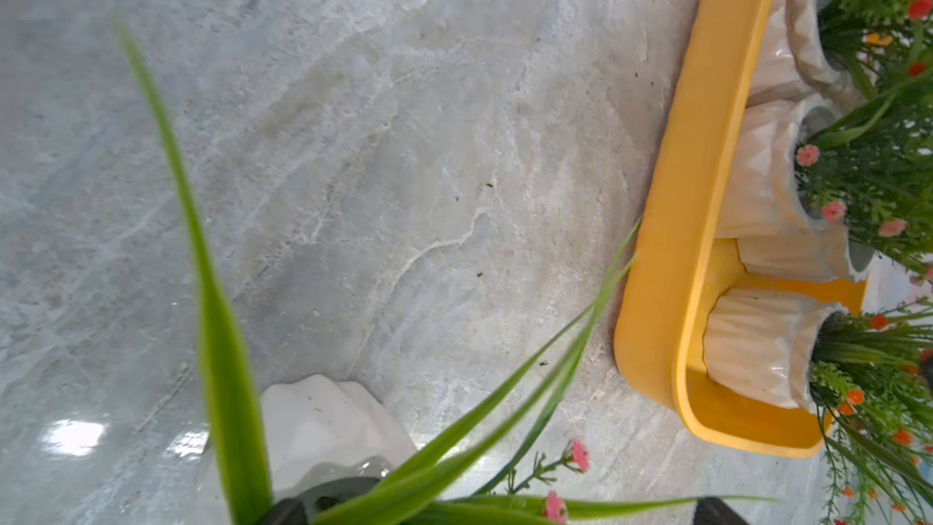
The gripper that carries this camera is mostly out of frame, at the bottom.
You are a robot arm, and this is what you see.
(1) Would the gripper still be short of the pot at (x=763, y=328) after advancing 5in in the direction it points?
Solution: Yep
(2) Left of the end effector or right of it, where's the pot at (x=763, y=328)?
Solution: right
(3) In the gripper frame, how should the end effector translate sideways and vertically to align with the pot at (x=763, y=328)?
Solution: 8.3in right, 3.4in down
